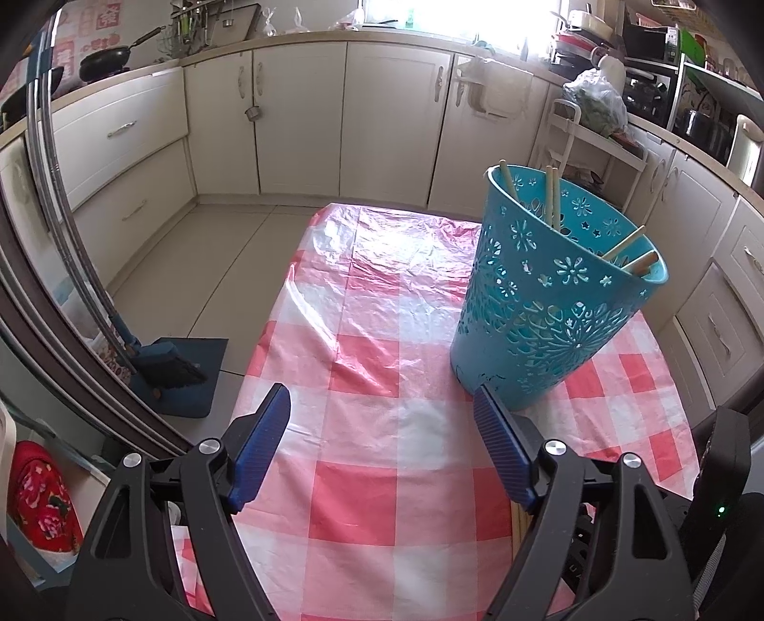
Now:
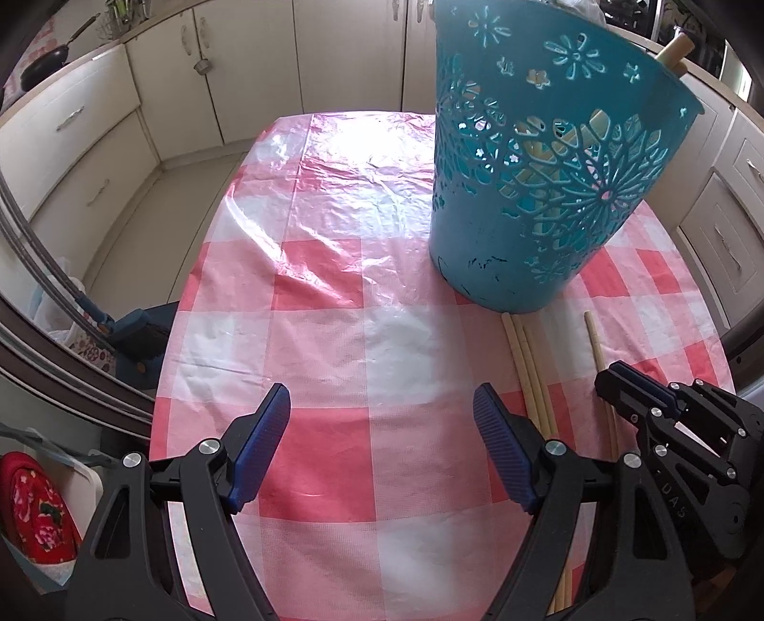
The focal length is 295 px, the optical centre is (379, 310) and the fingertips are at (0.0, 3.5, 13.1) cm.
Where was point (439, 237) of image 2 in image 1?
[459, 352]
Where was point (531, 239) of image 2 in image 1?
[524, 368]
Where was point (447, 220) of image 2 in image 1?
[467, 343]
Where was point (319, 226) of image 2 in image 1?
[367, 325]
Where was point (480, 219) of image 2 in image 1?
[491, 350]
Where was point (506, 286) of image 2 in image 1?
[503, 394]
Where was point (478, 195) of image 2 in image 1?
[493, 336]
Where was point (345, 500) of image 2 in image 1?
[374, 530]
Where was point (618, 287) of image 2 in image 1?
[595, 389]
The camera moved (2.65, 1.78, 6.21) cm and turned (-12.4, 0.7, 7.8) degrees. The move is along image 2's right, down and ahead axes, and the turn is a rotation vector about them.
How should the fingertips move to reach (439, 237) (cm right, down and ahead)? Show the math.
Same point in image 1: (459, 352)
Lens distortion: too large to triangulate
Depth ~ 16.3 cm
Right of the camera ~ 3.4 cm
Down from the camera ~ -4.2 cm
Offset = (right, down, depth) - fingertips = (3.4, -4.2, 16.3) - (0.0, 3.5, 13.1) = (3.4, -7.7, 3.2) cm
Between the fingers? no
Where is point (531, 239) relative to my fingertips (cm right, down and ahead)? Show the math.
Same point in image 1: (524, 368)
Lens distortion: too large to triangulate
Depth ~ 11.3 cm
Right of the camera ~ 6.6 cm
Down from the camera ~ -3.1 cm
Offset = (right, down, depth) - fingertips = (6.6, -3.1, 11.3) - (0.0, 3.5, 13.1) = (6.6, -6.6, -1.8) cm
Between the fingers? no
